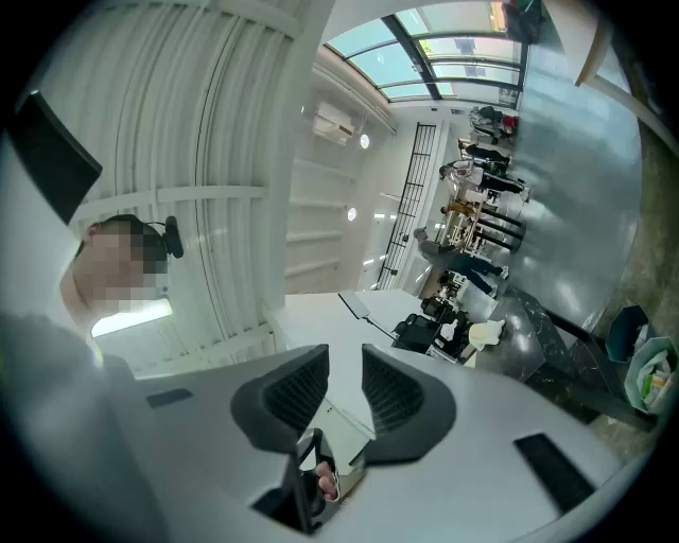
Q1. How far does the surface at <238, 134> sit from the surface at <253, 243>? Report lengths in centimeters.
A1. 120.3 centimeters or so.

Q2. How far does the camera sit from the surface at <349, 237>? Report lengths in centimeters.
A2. 831.5 centimeters, roughly.

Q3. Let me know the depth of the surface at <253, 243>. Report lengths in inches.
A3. 69.9 inches or so.

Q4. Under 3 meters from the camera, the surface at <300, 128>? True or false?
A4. False

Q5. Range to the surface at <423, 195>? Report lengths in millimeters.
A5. The surface at <423, 195> sits about 5676 millimeters away.

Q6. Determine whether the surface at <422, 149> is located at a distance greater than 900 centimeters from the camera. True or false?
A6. False

